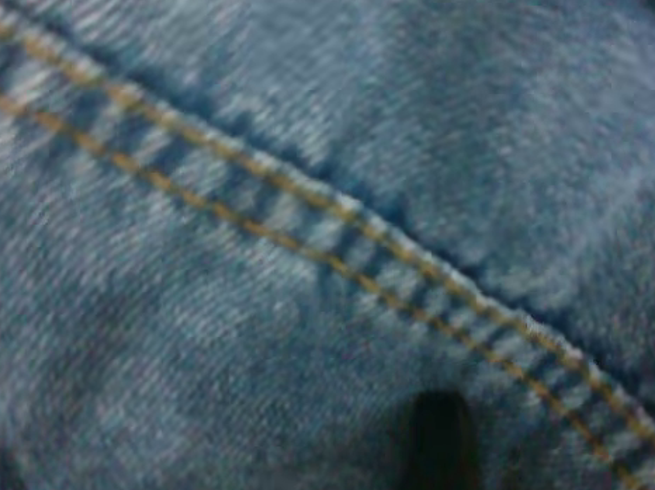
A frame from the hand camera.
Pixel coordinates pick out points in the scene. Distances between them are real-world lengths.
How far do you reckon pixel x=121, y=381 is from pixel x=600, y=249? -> 2.7 in.
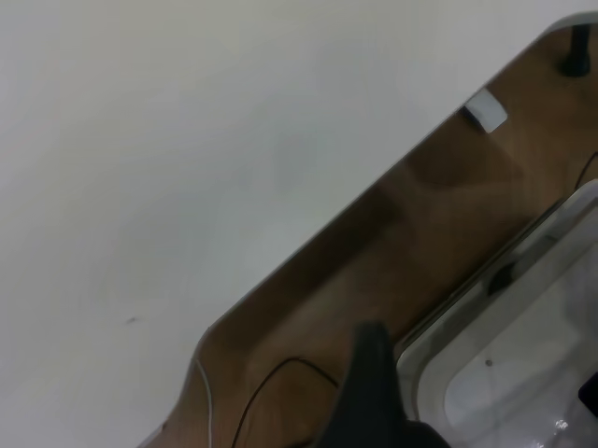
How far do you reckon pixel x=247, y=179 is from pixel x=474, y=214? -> 33.7 in.
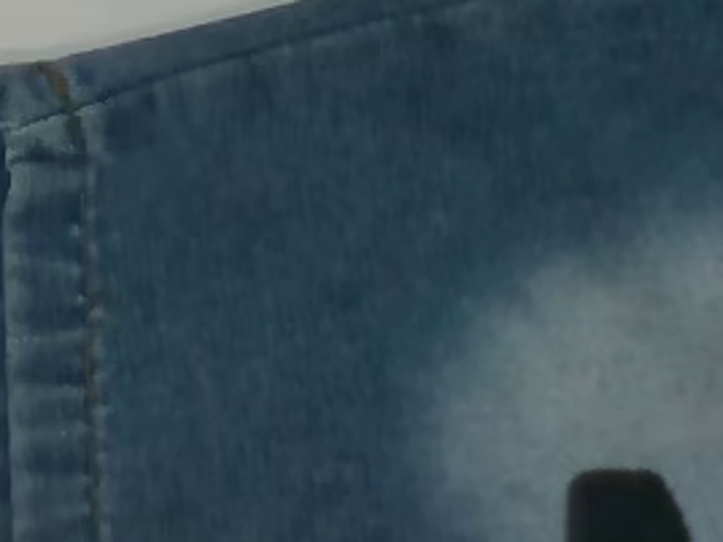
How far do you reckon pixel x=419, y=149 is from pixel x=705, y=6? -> 2.6 in.
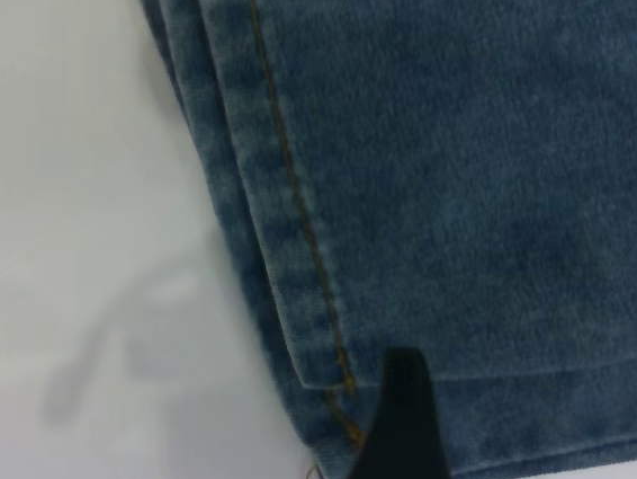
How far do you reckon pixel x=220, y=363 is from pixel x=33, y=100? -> 2.9 in.
